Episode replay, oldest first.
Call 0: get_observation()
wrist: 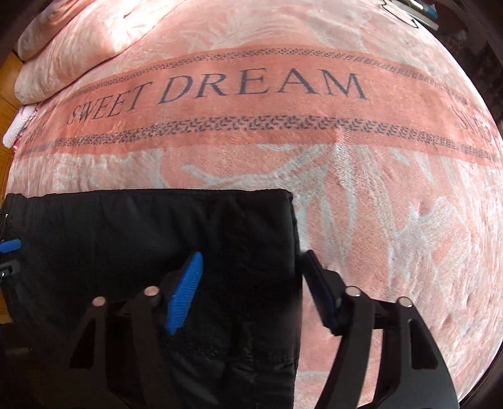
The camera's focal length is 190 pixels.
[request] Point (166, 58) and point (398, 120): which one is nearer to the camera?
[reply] point (398, 120)
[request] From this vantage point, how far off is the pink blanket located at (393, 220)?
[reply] approx. 11.4 centimetres
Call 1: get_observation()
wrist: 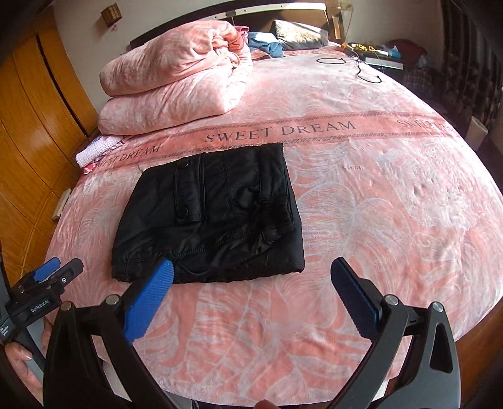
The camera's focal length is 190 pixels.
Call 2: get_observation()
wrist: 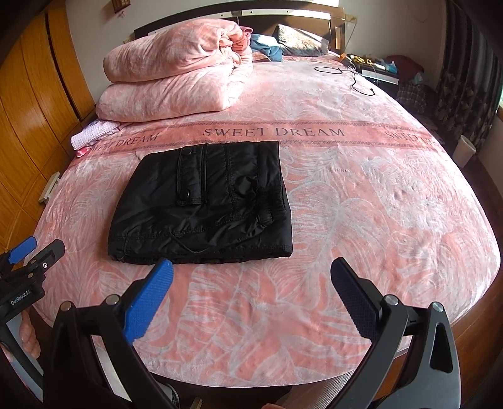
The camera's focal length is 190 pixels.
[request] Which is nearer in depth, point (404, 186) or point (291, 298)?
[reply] point (291, 298)
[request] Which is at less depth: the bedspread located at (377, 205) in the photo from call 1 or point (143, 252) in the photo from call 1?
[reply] point (143, 252) in the photo from call 1
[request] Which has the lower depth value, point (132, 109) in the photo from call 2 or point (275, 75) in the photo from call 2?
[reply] point (132, 109) in the photo from call 2
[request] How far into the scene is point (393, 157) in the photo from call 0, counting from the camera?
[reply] approx. 12.3 centimetres
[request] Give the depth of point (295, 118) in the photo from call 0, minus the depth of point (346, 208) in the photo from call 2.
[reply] -20.9 centimetres
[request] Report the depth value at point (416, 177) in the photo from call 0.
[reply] approx. 11.8 centimetres
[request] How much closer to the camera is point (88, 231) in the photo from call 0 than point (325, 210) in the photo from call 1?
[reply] 18.8 centimetres
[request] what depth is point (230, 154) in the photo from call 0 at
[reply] approx. 13.5 centimetres
